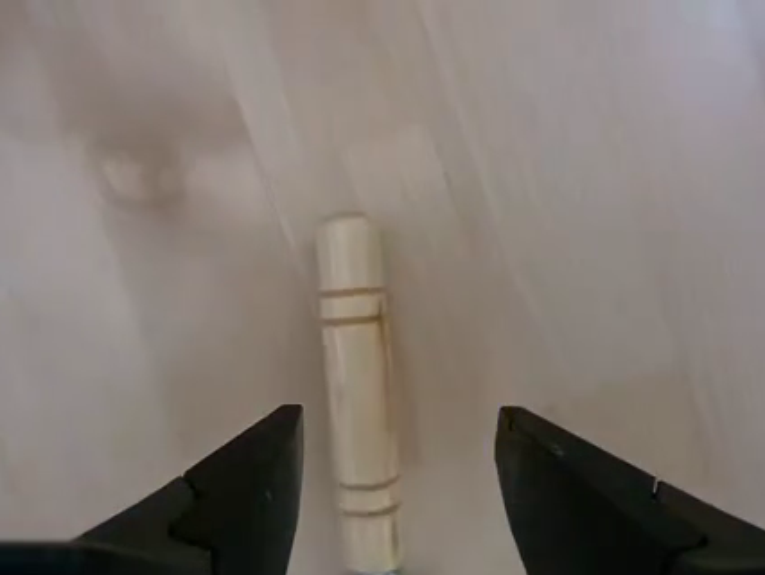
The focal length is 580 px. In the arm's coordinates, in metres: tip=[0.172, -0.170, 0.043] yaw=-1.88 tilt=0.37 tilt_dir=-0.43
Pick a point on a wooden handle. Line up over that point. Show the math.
Wooden handle: pixel (352, 302)
Going straight down, the gripper lands at: (374, 402)
Gap right in the image ≈ -0.007 m
Gap up in the image ≈ 0.027 m
Image right, in the arm's axes = (cos(yaw), sin(yaw)) = (cos(-1.88), sin(-1.88)) = (-0.304, -0.953)
Image up, in the arm's axes = (-sin(yaw), cos(yaw)) = (0.953, -0.304)
Move = gap right · image right + gap up · image up = -0.007 · (-0.304, -0.953) + 0.027 · (0.953, -0.304) = (0.028, -0.002) m
Goal = tip + move = (0.172, -0.170) + (0.028, -0.002) = (0.200, -0.172) m
Distance to move = √(0.028² + (-0.002)²) = 0.028 m
Lined up to begin with (within 0.02 m)? 0.028 ≥ 0.02, so no
